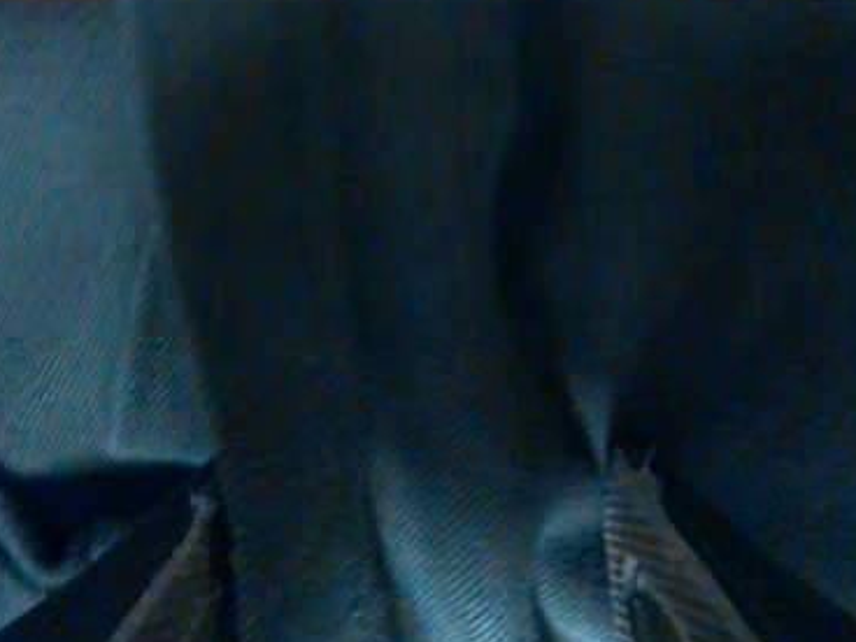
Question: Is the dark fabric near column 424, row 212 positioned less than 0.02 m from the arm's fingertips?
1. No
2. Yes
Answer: 1

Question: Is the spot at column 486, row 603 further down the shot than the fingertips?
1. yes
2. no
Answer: 1

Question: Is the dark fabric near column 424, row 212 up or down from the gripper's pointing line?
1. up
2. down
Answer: 1

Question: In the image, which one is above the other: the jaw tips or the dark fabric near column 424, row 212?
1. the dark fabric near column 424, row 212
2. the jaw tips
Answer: 1

